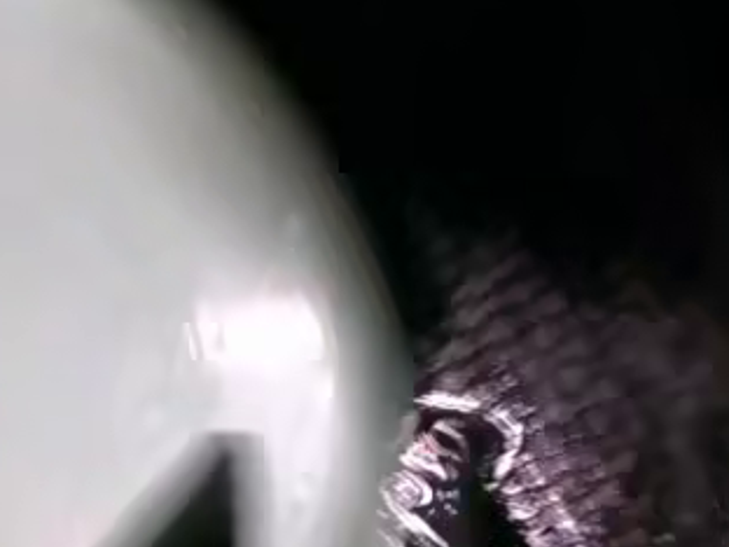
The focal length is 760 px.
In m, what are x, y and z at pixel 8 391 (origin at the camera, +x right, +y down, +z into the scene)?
(-0.068, 0.022, 0.143)

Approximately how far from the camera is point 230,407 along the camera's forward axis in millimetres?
137

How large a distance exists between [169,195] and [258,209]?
0.051ft

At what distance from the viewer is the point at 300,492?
0.140m

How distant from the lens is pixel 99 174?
12.7 cm

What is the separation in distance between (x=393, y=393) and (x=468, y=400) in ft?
0.043

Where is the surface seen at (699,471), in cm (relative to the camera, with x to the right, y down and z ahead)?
(5.7, 3.3, 13.4)

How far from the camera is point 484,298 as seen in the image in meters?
0.130

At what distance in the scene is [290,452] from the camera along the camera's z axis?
0.138m

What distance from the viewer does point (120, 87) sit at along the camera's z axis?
122 millimetres

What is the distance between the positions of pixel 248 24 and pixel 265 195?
0.091 feet

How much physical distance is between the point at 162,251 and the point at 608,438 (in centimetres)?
8.3

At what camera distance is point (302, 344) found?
132 mm

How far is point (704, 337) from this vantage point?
0.417 ft

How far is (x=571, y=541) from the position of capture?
140 millimetres

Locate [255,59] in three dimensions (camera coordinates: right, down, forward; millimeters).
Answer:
(-18, -34, 119)

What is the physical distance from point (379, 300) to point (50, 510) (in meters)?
0.079

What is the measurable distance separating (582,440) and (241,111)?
0.265 ft
